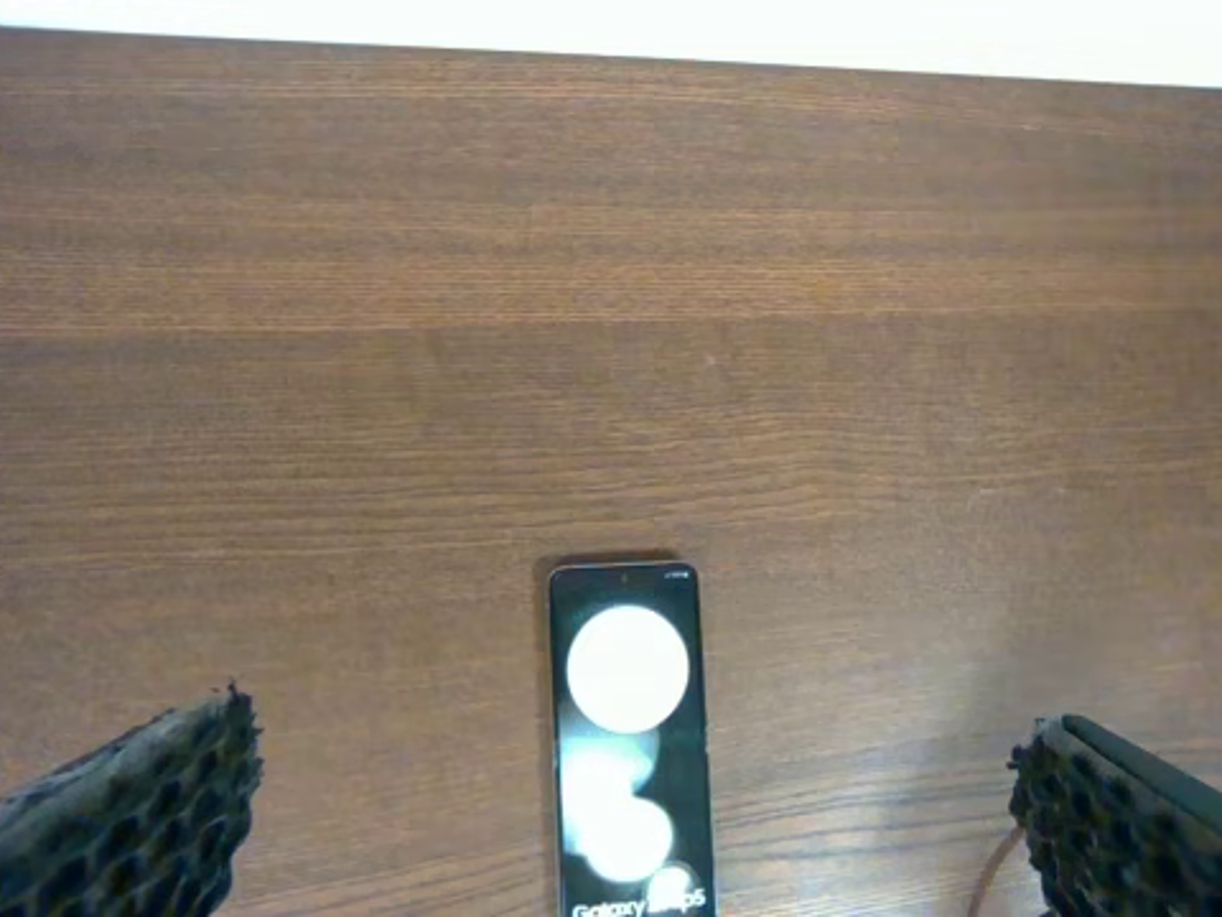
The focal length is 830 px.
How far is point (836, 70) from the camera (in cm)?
46.5
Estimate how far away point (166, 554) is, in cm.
35.3
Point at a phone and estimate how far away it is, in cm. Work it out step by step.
Pixel: (630, 661)
Opposite edges: (555, 744), (705, 737)
Size in the image = sqrt((705 - 555)^2 + (744 - 737)^2) = 150 px
Physical size: about 6.9 cm
Distance from the camera = focal length * physical size / size in the image = 830 * 6.9 / 150 = 38.2 cm
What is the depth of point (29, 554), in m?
0.342
